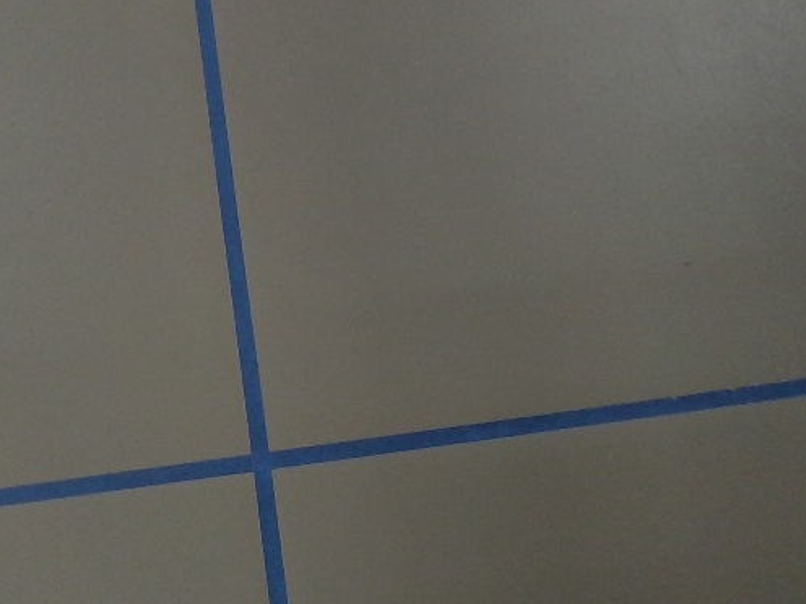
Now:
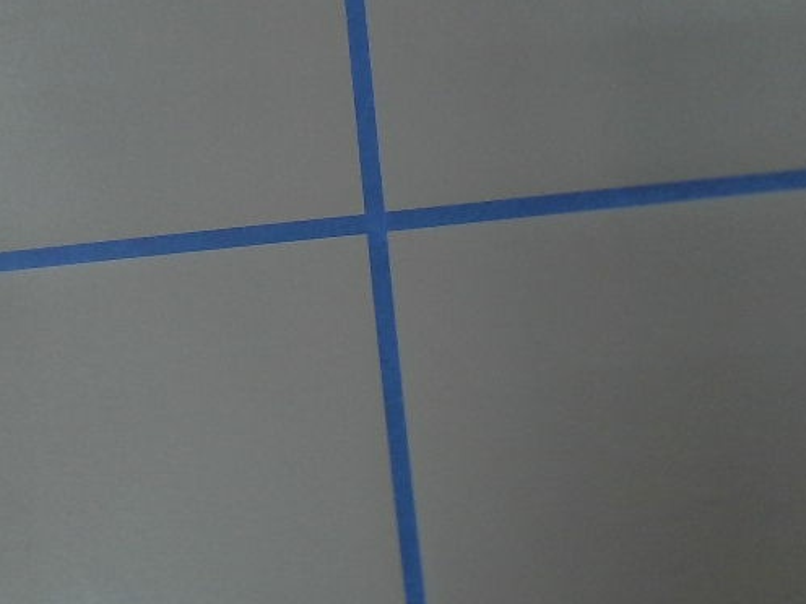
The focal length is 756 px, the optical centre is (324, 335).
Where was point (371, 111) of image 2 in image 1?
[254, 363]
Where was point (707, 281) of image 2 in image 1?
[554, 505]
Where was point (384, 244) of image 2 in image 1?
[269, 480]
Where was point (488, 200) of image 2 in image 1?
[359, 438]
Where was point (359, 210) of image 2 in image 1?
[247, 451]
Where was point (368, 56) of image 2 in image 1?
[250, 315]
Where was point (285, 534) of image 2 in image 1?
out of view
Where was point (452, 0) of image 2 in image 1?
[321, 268]
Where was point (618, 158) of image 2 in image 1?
[469, 398]
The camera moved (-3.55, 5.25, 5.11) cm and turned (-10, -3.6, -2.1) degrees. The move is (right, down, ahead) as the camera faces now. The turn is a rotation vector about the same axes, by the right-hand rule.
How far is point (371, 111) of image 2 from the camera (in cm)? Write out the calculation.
In image 1: (254, 363)
Lens distortion: small
Corrected for the turn = (254, 363) rotated by (10, 3.6, 2.1) degrees = (303, 229)
Disparity in y = 229 - 111 = 118 px
Pixels from centre = 229 - 335 = -106 px
Depth = (focal length × move down - pixels from centre × move ahead) / disparity = (756 × 5.25 - (-106) × 5.11) / 118 = (3969 - (-541.66)) / 118 = 4510.66 / 118 = 38.2 cm
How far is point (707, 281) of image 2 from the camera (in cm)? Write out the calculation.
In image 1: (554, 505)
Lens distortion: small
Corrected for the turn = (554, 505) rotated by (10, 3.6, 2.1) degrees = (597, 381)
Disparity in x = 597 - 707 = -110 px
Pixels from centre = 597 - 324 = 273 px
Depth = (focal length × move right - pixels from centre × move ahead) / disparity = (756 × (-3.55) - 273 × 5.11) / (-110) = (-2683.8 - 1395.03) / (-110) = -4078.83 / (-110) = 37.1 cm
